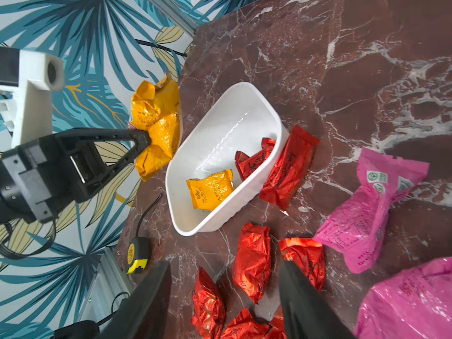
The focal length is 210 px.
What's the z-distance of the yellow packet @ <210, 190> from the camera (centimetres)? A rough figure will do.
Approx. 36 centimetres
Sanity check: how long is the red packet @ <294, 161> really (centimetres)? A rough figure will do.
Approx. 10 centimetres
